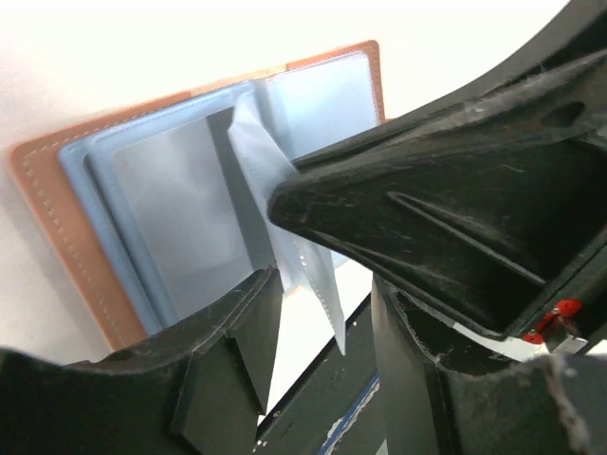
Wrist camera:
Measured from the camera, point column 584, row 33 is 3.9 inches away.
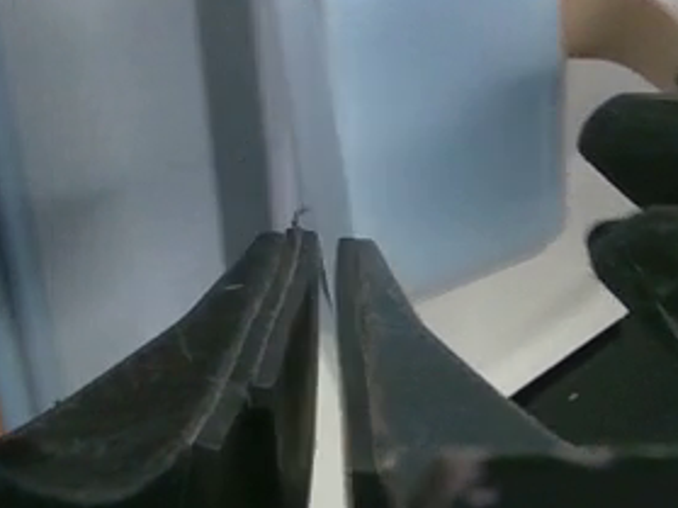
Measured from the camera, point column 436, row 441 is 3.1 inches away.
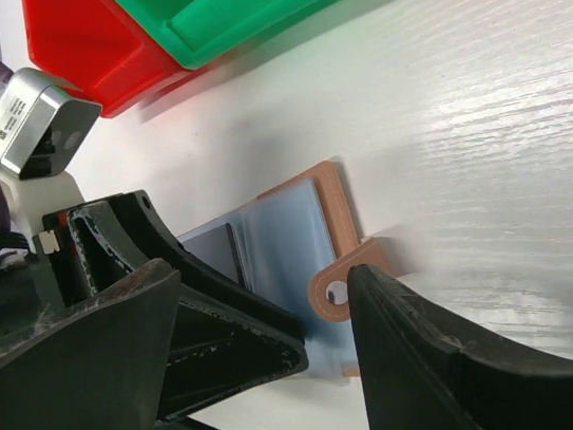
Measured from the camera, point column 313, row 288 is 8.3 inches away.
